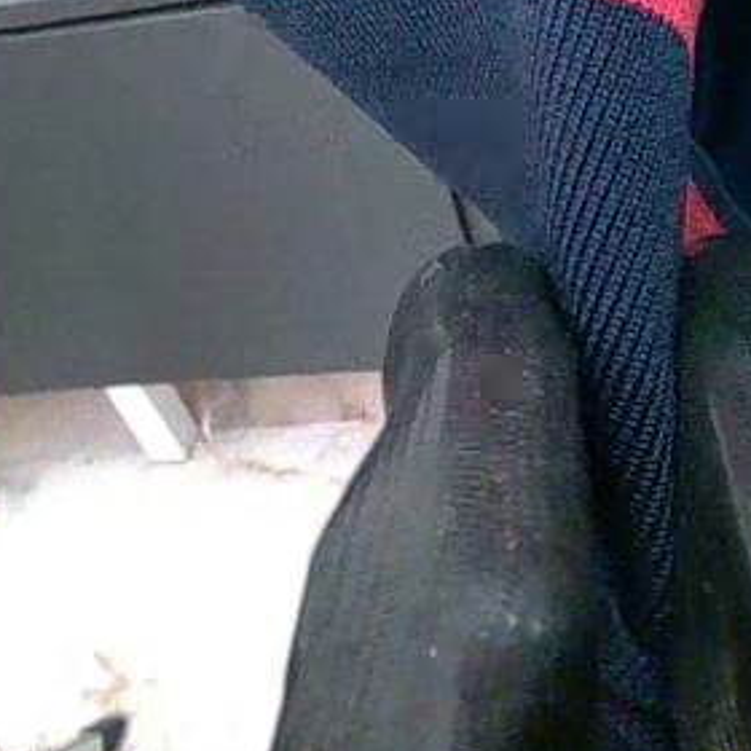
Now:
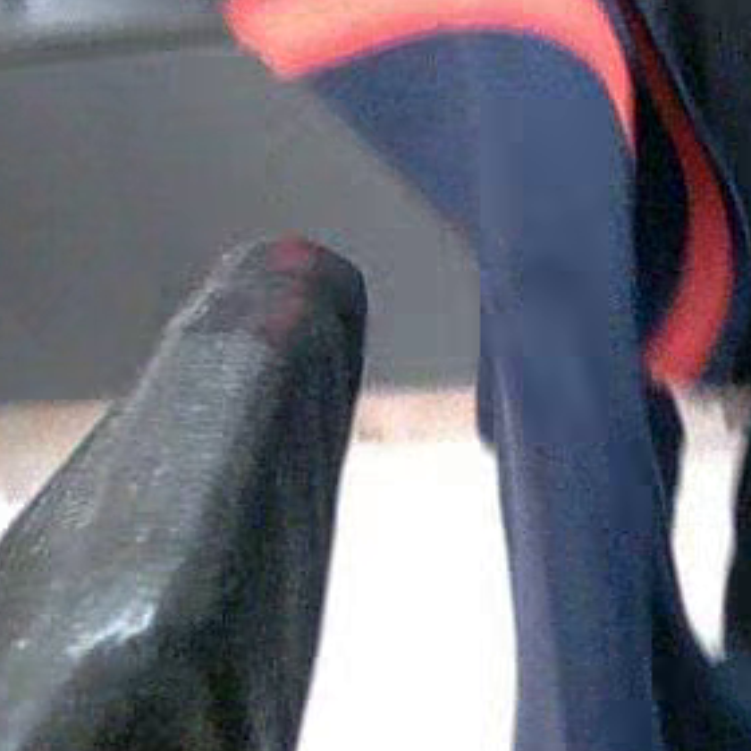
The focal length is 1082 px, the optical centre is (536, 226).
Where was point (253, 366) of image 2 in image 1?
on the gripper
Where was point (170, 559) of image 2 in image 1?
on the gripper
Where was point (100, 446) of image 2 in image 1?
on the gripper
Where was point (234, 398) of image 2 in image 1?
on the gripper
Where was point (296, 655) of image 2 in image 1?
on the gripper
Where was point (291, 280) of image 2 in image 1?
on the gripper
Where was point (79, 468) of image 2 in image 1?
on the gripper
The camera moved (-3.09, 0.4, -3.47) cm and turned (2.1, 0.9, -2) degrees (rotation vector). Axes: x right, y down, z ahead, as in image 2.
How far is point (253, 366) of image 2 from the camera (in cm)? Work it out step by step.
Same point in image 1: it moves with the camera, so can't triangulate
Depth ≈ 6.3 cm
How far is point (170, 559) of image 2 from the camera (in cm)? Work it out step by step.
Same point in image 1: it moves with the camera, so can't triangulate
Depth ≈ 5.3 cm
